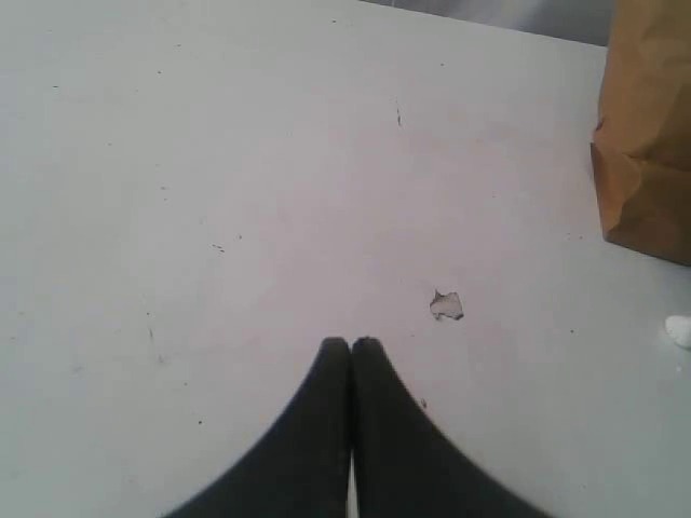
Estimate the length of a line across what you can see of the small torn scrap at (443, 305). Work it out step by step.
True span ~ 1.9 cm
Endpoints: (430, 305), (460, 305)
Span in the image = 460 - 430 = 30 px
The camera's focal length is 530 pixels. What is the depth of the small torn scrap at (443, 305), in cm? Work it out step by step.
Distance = focal length * true span / span in the image = 530 * 1.9 / 30 = 33.6 cm
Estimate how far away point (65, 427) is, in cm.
23.2
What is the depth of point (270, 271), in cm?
31.5
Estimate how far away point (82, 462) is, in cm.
22.3
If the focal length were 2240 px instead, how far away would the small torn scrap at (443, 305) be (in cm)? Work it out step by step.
Distance = focal length * true span / span in the image = 2240 * 1.9 / 30 = 141.9 cm
